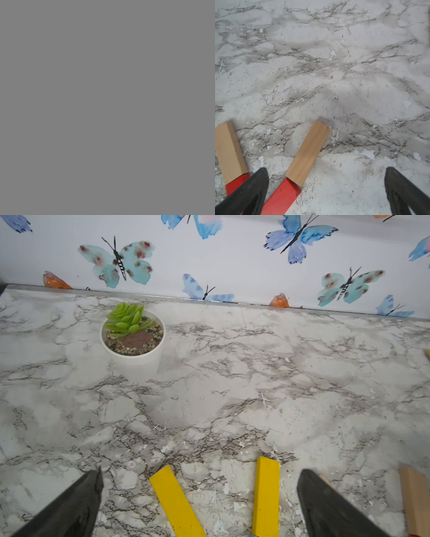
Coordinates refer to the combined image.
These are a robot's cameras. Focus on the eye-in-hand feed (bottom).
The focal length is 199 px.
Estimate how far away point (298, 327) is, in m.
0.473
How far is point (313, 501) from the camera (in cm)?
8.0
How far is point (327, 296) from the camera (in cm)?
52.6
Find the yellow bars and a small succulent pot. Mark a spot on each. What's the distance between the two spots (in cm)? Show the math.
Yellow bars: pixel (175, 503), depth ≈ 24.8 cm
Small succulent pot: pixel (134, 340), depth ≈ 28.1 cm
Difference across the image ≈ 20.4 cm
Depth difference = 28.1 - 24.8 = 3.3 cm
Total distance = sqrt(difference across the image^2 + depth difference^2) = sqrt(20.4^2 + 3.3^2) = 20.7 cm
